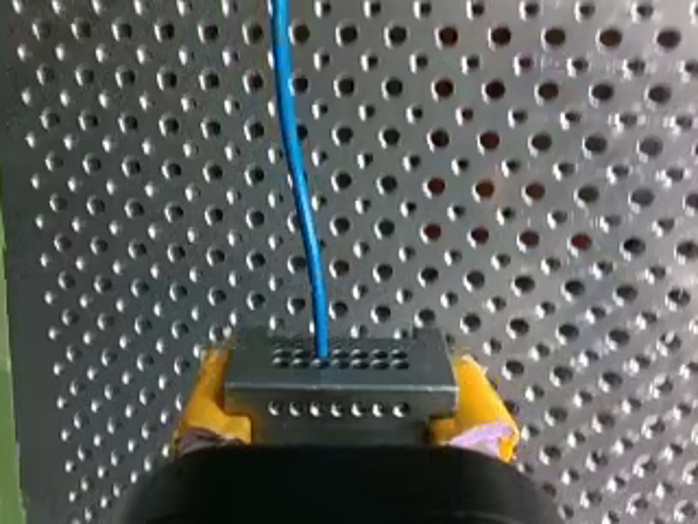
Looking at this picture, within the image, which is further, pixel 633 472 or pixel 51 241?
pixel 51 241

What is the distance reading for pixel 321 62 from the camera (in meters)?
0.278

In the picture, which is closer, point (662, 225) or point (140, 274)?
point (662, 225)

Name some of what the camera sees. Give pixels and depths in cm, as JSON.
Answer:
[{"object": "grey connector", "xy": [337, 378], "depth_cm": 11.4}]

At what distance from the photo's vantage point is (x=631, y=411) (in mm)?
288

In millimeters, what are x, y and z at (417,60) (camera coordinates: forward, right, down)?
(269, 28, -82)

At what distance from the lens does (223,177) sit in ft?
0.973

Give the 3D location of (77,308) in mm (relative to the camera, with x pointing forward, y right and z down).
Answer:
(332, -139, 24)

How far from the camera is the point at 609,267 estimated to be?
274mm

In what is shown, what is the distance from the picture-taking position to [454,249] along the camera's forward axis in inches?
11.20

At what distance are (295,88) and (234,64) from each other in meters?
0.028

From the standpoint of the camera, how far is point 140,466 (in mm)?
351

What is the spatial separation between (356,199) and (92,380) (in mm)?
174

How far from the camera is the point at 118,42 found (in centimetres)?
29.0

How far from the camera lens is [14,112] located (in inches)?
12.18

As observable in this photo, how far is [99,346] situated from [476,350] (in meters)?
0.190

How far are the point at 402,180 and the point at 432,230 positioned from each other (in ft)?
0.085

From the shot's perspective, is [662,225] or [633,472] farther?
[633,472]
